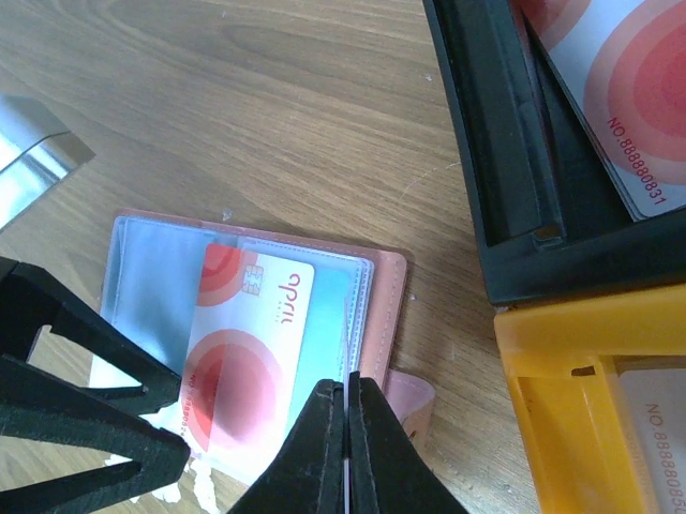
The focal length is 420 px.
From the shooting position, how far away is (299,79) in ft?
0.586

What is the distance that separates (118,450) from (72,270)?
15.1 cm

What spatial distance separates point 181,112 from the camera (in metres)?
0.210

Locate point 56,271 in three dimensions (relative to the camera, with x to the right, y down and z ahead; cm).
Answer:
(-17.2, 0.8, 24.8)

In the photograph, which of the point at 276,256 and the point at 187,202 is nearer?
the point at 276,256

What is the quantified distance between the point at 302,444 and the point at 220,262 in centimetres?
12.7

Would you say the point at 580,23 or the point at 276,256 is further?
the point at 276,256

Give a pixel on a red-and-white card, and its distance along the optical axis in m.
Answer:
[240, 353], 0.169 m

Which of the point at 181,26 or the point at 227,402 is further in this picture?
the point at 181,26

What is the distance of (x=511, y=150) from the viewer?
0.103 meters

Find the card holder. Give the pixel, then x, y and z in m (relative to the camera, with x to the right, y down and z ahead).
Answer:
[376, 290], at (0.012, 0.012, 0.155)

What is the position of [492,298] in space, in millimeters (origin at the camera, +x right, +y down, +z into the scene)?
(37, 10, 106)

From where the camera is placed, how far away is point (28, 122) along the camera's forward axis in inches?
4.05

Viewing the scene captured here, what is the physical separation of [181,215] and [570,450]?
0.600 ft

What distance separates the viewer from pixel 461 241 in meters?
0.143

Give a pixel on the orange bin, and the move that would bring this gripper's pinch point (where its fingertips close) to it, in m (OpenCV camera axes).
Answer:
(547, 365), offset (0.042, -0.010, -0.008)

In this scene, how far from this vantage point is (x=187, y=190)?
20.4 cm

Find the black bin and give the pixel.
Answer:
(503,161)

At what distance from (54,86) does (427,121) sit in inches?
9.89

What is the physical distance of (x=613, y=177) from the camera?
0.114 meters

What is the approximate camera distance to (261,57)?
18.9 centimetres
